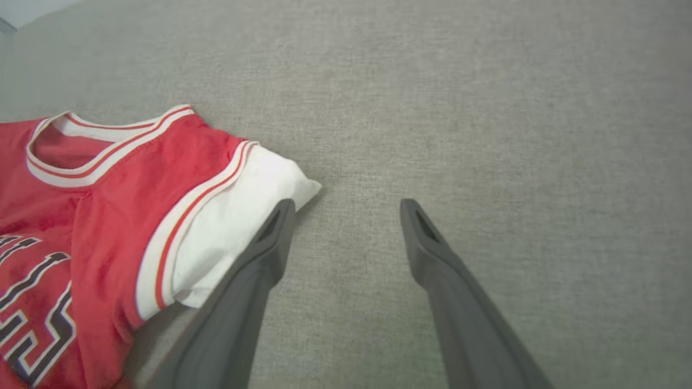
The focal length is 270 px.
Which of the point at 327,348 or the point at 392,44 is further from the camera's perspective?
the point at 392,44

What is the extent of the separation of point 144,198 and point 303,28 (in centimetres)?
18.7

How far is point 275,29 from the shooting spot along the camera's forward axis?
23.7 centimetres

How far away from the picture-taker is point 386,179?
0.539 ft

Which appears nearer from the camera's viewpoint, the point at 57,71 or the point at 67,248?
the point at 67,248

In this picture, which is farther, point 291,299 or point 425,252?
point 291,299

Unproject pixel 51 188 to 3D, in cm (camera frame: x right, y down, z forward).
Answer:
(-23.2, -0.3, 19.5)

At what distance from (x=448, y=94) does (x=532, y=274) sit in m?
0.122

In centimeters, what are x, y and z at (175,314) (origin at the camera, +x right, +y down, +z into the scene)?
(-11.0, 8.0, 16.6)

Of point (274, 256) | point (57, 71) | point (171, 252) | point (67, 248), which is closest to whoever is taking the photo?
point (274, 256)

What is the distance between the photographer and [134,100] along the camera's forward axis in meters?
0.236

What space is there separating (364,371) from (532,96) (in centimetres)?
19.8

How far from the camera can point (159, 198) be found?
0.165 metres

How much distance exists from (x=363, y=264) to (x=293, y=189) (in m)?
0.059

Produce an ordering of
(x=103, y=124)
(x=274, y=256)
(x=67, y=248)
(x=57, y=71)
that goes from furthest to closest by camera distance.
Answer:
(x=57, y=71), (x=103, y=124), (x=67, y=248), (x=274, y=256)

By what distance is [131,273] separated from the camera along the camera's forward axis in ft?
0.471

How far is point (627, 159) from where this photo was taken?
14.7cm

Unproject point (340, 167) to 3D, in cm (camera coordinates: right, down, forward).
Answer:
(-0.3, -1.6, 17.2)

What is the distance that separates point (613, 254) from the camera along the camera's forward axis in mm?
132

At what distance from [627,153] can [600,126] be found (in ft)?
0.073

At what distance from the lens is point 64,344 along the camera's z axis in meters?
0.146

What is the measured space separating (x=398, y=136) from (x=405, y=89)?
39 mm

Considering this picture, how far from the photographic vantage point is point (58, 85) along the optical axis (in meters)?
0.280
